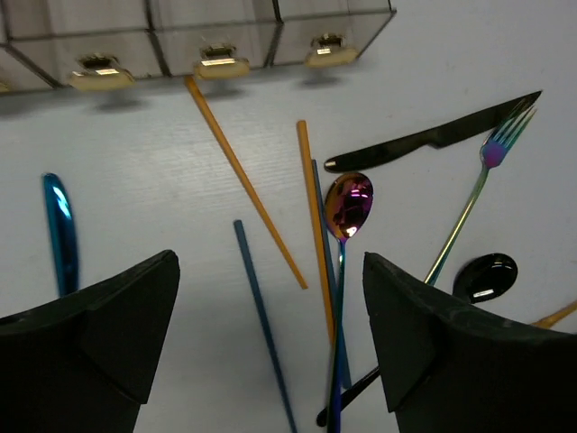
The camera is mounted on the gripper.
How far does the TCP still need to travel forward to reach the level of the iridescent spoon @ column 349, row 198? Close to 10.3 cm.
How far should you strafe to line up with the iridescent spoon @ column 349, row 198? Around 5.6 cm right.
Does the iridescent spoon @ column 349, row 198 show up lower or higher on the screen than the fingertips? The iridescent spoon @ column 349, row 198 is higher in the photo.
